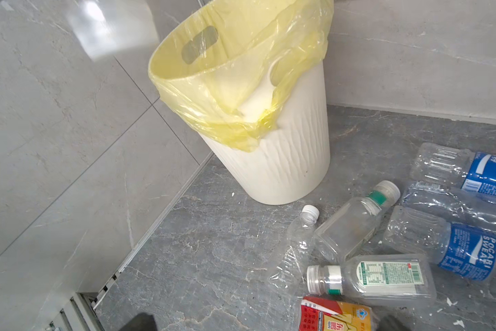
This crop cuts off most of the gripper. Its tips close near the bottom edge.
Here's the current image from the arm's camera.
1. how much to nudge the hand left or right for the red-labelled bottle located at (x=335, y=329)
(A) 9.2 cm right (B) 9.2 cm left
A
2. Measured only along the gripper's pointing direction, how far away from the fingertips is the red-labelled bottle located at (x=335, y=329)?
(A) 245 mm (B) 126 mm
B
